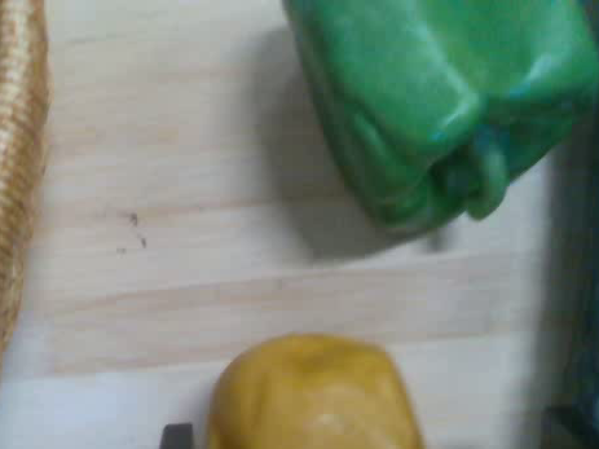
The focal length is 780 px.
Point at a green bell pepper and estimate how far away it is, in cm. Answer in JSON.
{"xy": [443, 96], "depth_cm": 18.0}
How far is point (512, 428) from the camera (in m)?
0.23
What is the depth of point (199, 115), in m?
0.25
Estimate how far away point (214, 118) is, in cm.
25.0
